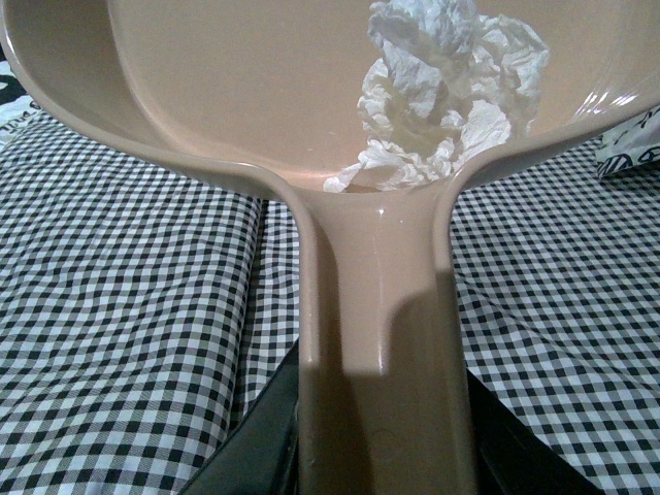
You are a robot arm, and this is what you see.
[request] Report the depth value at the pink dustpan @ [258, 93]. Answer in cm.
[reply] 16.3cm
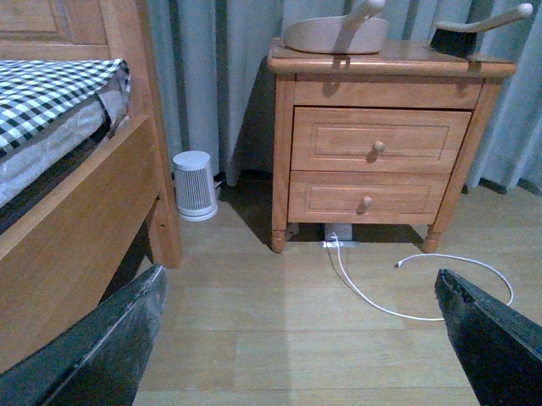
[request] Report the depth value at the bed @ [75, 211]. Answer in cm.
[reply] 39.1cm
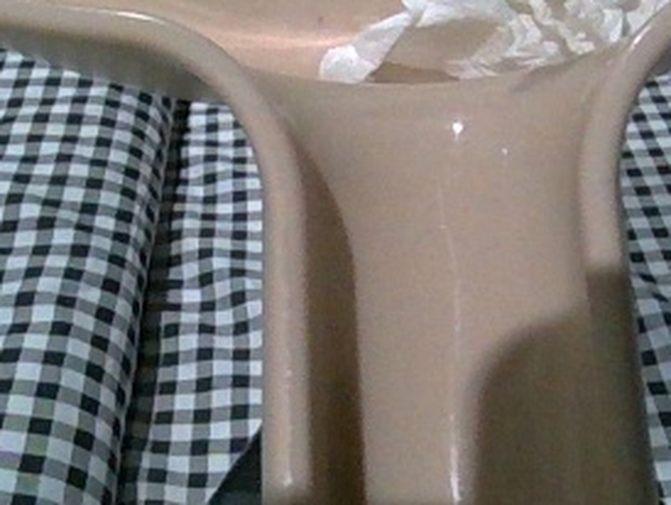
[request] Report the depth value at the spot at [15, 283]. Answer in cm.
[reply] 51.0cm
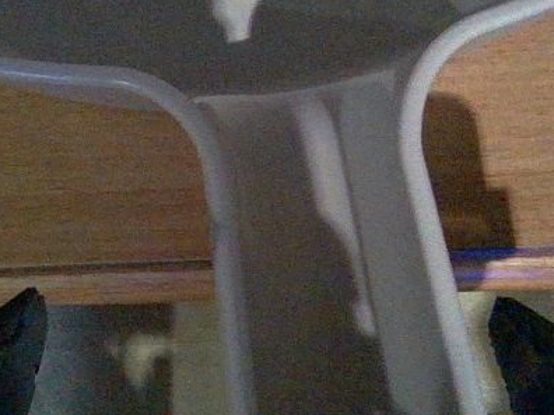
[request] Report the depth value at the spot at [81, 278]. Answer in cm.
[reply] 14.2cm
